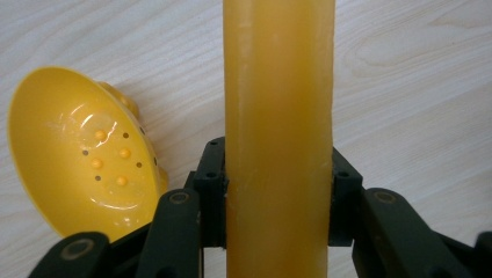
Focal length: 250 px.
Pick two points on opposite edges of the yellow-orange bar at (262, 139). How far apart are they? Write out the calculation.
True span ≈ 3.1 cm
Edge pixels: (226, 139), (331, 139)
Span in the image = 331 - 226 = 105 px
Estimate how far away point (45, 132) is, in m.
0.160
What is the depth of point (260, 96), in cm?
6.8
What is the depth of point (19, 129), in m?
0.146
